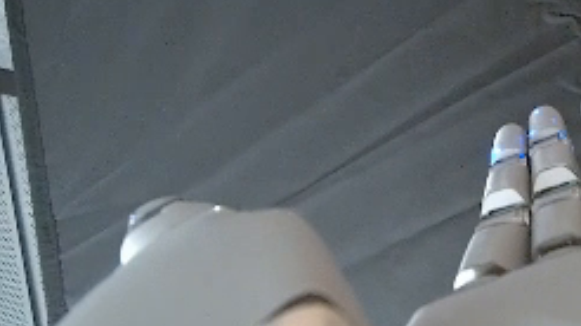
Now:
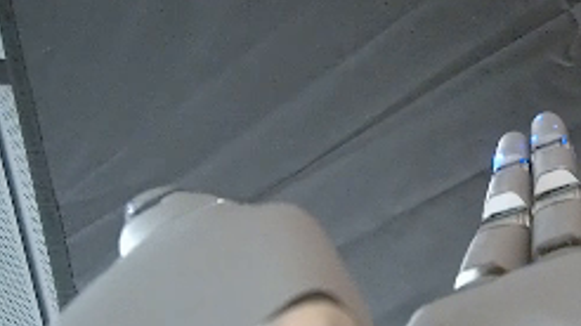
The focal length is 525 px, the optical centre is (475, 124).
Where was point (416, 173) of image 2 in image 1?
[420, 199]
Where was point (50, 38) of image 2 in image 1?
[59, 51]
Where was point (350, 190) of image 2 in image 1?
[351, 214]
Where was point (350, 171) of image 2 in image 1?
[352, 194]
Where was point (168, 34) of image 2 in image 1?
[175, 49]
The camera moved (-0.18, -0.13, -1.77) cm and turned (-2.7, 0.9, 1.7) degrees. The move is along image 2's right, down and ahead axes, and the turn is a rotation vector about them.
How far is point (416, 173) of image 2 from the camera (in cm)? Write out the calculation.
Match in image 1: (420, 199)
Lens distortion: small, but non-square pixels can throw off triangulation
Depth ≈ 59.3 cm
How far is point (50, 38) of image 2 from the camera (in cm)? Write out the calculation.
Match in image 1: (59, 51)
Lens distortion: small, but non-square pixels can throw off triangulation
Depth ≈ 77.9 cm
